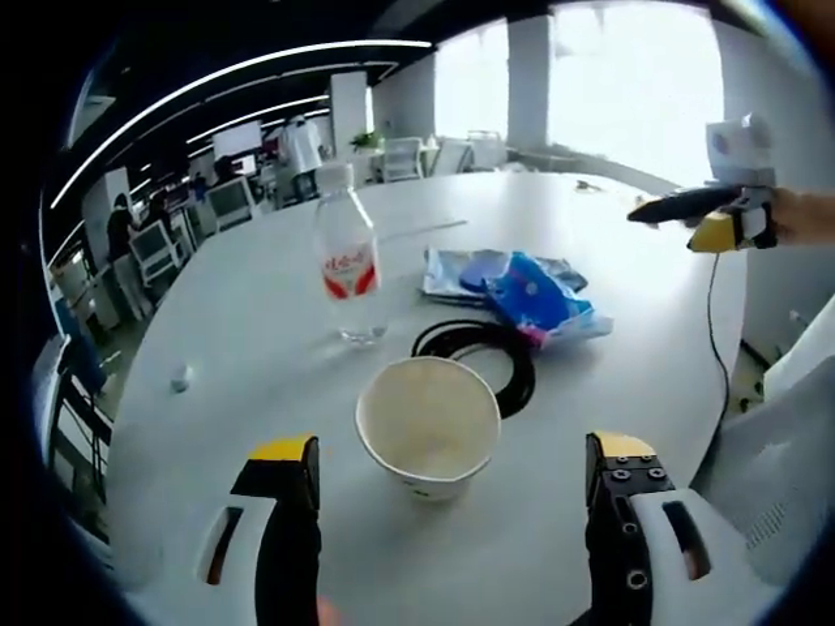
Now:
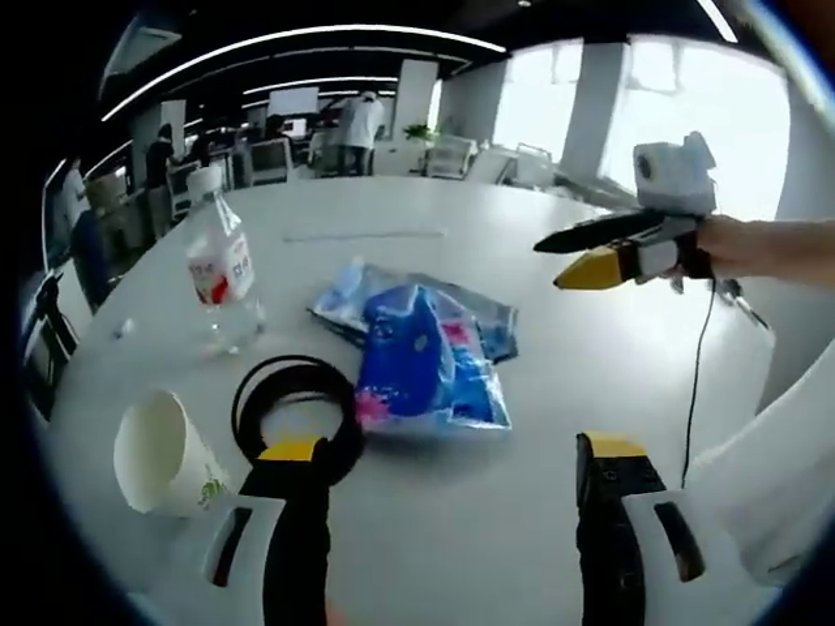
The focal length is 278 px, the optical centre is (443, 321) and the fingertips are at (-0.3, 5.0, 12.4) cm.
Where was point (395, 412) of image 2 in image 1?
[550, 329]
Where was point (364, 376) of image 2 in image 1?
[511, 317]
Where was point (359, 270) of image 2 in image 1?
[436, 257]
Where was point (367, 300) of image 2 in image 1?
[458, 276]
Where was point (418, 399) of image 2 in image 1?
[555, 318]
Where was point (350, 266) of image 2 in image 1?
[429, 255]
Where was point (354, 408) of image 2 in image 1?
[524, 338]
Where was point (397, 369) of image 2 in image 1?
[524, 309]
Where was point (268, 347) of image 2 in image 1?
[399, 330]
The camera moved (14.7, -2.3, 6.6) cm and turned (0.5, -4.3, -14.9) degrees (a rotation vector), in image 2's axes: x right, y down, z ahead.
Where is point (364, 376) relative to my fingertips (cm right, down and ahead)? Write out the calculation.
Match in image 1: (511, 317)
Lens distortion: small
Corrected for the turn = (511, 317) rotated by (-0.5, 4.3, 14.9) degrees = (532, 340)
Disparity in x = 532 − 364 = 168 px
Pixels from centre = 532 − 443 = 89 px
Depth = (focal length × move right − pixels from centre × move ahead) ÷ disparity = (278 × 14.7 − 89 × 6.6) ÷ 168 = (4086.6 − 587.4) ÷ 168 = 3499.2 ÷ 168 = 20.8 cm
Right of the camera ≈ -6.1 cm
Down from the camera ≈ 4.3 cm
Offset = (right, down, depth) − fingertips = (-6.1, 4.3, 20.8) − (-0.3, 5.0, 12.4) = (-5.8, -0.7, 8.4) cm
Between the fingers? no
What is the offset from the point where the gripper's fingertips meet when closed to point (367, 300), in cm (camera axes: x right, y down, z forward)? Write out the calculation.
Match in image 1: (458, 276)
Lens distortion: small
Corrected for the turn = (458, 276) rotated by (-0.5, 4.3, 14.9) degrees = (490, 286)
Disparity in x = 490 − 367 = 123 px
Pixels from centre = 490 − 443 = 47 px
Depth = (focal length × move right − pixels from centre × move ahead) ÷ disparity = (278 × 14.7 − 47 × 6.6) ÷ 123 = (4086.6 − 310.2) ÷ 123 = 3776.4 ÷ 123 = 30.7 cm
Right of the camera ≈ -8.6 cm
Down from the camera ≈ -2.4 cm
Offset = (right, down, depth) − fingertips = (-8.6, -2.4, 30.7) − (-0.3, 5.0, 12.4) = (-8.3, -7.4, 18.3) cm
Between the fingers? no
